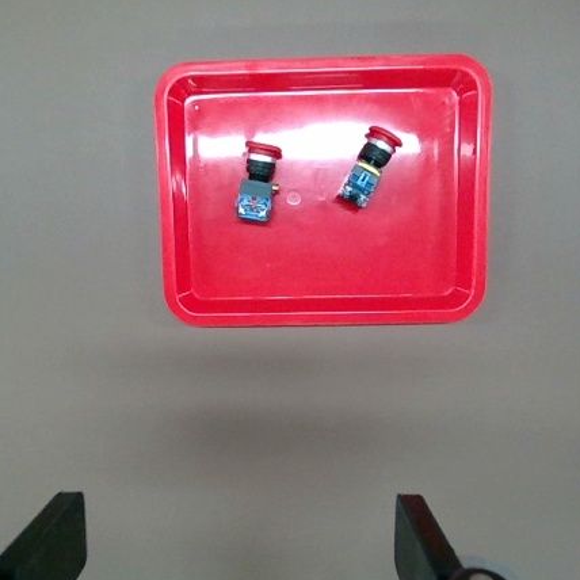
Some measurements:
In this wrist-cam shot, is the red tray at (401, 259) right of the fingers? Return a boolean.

true

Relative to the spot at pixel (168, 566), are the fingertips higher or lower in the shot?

higher

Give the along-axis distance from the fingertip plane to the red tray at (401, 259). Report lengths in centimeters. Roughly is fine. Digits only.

40

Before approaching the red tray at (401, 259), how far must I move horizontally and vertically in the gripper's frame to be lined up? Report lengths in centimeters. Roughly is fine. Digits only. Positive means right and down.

(14, -8)

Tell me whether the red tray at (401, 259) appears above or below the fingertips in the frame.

above

